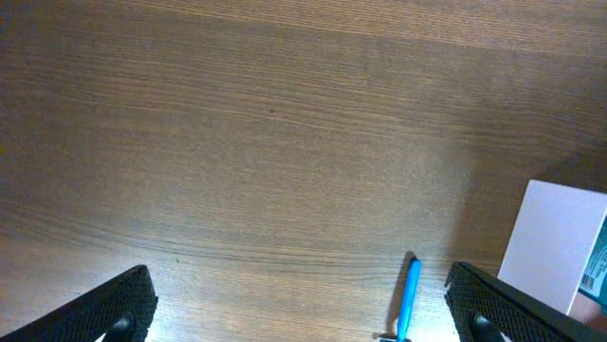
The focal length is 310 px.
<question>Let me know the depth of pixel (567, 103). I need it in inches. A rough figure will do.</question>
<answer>From where the picture was taken, pixel (567, 103) is about 13 in away.</answer>
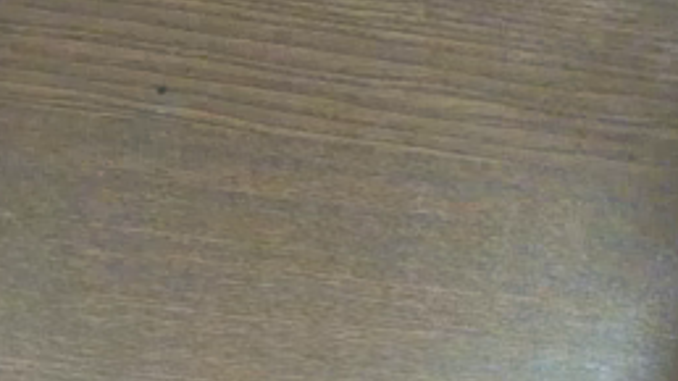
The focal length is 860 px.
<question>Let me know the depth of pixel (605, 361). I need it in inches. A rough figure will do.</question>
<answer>From where the picture was taken, pixel (605, 361) is about 14 in away.</answer>
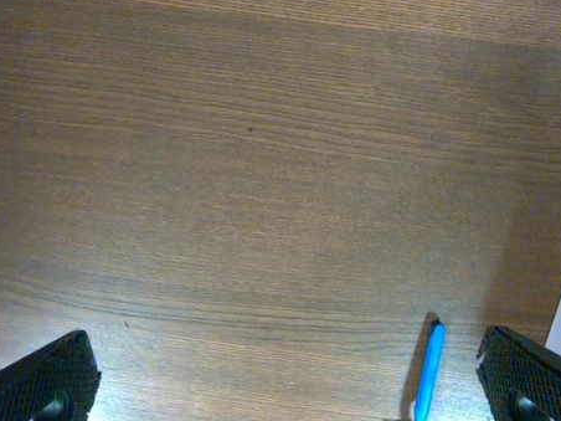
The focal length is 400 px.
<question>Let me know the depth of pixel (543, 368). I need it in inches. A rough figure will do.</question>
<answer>From where the picture was taken, pixel (543, 368) is about 3 in away.</answer>
